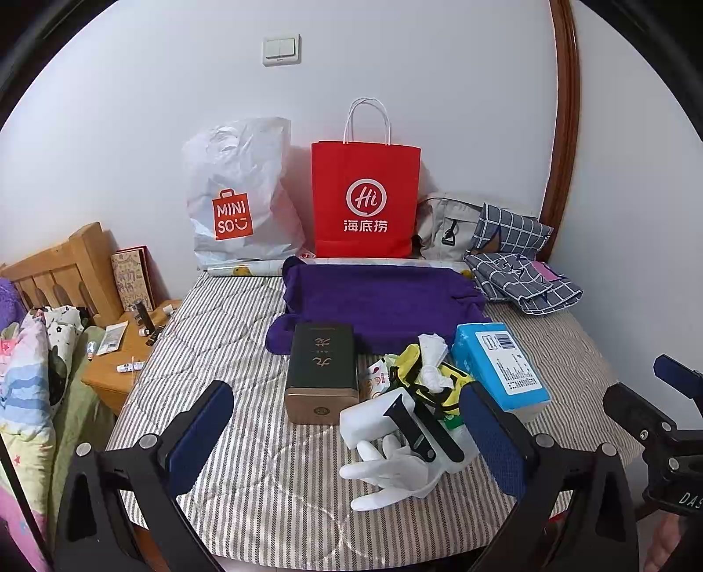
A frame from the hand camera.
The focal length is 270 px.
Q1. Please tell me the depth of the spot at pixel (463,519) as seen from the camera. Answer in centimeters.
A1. 20.2

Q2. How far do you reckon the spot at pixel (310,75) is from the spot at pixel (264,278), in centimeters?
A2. 49.5

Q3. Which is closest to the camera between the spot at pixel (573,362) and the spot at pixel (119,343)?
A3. spot at pixel (573,362)

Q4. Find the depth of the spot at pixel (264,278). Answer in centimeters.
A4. 56.8

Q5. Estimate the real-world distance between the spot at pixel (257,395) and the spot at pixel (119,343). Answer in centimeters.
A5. 62.1

